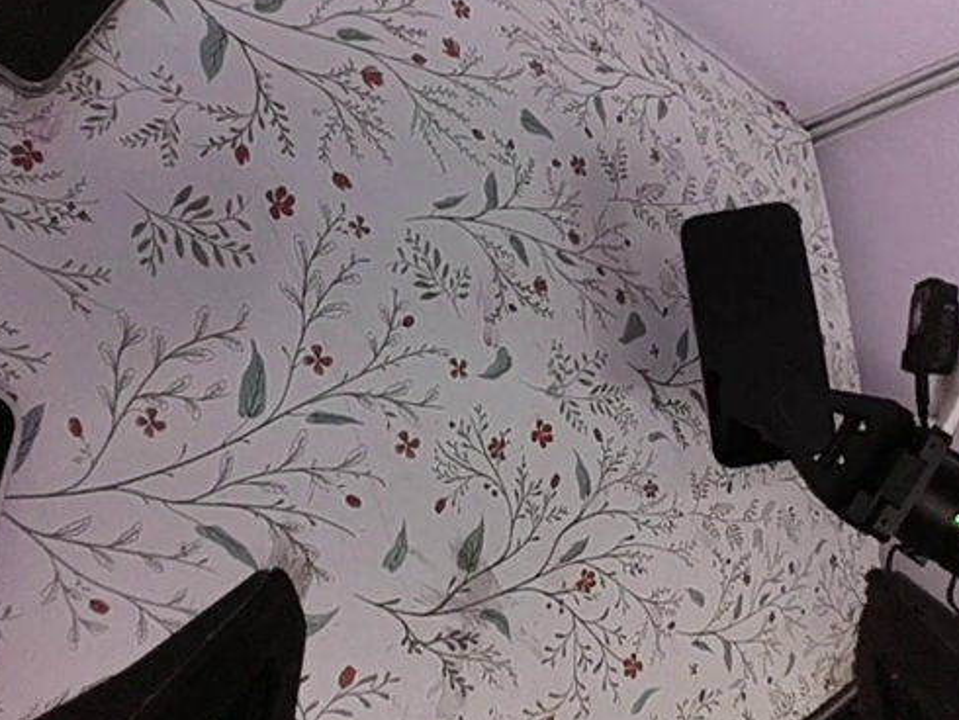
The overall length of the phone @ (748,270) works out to 5.9 inches.
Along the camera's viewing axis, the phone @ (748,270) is 14.7 inches out.
